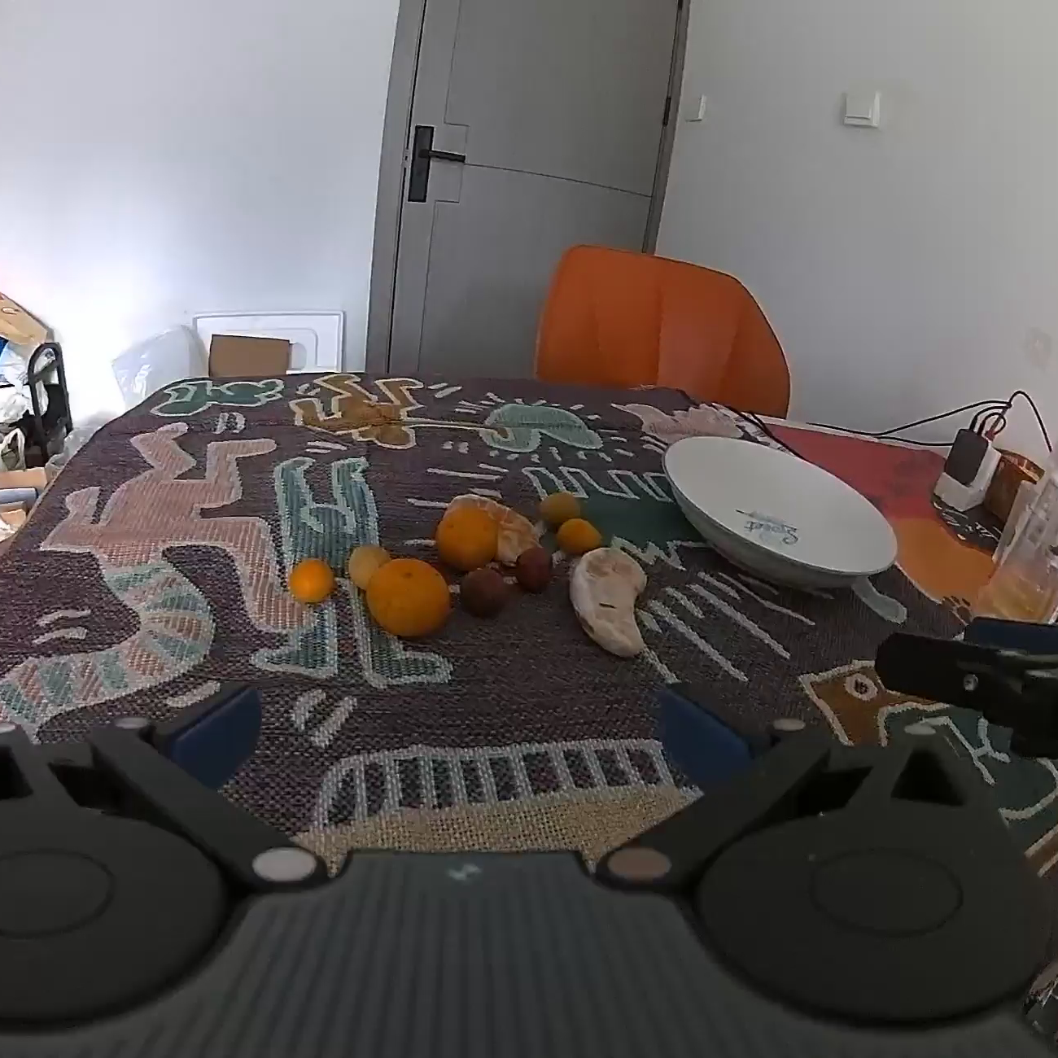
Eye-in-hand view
If the white bowl at (766, 509) were pushed sideways toward the image's nearest edge, would it go left or right? right
Were the white bowl at (766, 509) exchanged with an item placed at the very middle of the picture, in which direction, right or left, would the white bowl at (766, 509) be carried? left
